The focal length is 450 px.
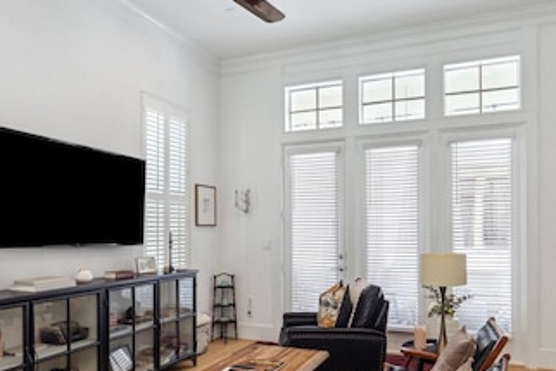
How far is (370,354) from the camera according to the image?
3.47m

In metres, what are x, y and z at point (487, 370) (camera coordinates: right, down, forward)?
(0.97, 0.85, 1.94)

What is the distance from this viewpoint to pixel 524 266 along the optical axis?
161 inches

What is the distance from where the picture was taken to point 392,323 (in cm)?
463

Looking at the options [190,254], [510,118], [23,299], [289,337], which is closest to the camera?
[23,299]

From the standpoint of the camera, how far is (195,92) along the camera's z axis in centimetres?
536

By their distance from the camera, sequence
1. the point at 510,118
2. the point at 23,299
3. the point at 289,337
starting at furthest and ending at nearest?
the point at 510,118, the point at 289,337, the point at 23,299

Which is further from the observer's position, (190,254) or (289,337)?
(190,254)

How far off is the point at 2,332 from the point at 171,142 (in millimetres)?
2476

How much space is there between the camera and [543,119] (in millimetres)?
4155

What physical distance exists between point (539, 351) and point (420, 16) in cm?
343

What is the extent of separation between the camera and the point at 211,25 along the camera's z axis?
4854mm

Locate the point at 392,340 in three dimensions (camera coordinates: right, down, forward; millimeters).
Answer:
(1236, 1662, 4605)

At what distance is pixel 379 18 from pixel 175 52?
7.02ft

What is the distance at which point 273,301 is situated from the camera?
17.2 feet

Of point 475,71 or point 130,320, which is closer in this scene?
point 130,320

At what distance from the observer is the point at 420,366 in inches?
119

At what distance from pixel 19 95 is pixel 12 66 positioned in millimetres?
201

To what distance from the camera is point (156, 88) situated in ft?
15.7

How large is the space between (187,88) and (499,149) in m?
3.35

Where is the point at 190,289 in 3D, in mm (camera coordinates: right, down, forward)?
(-843, 1052, 4545)

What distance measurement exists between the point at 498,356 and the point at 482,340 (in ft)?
1.57

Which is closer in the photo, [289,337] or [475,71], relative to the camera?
[289,337]
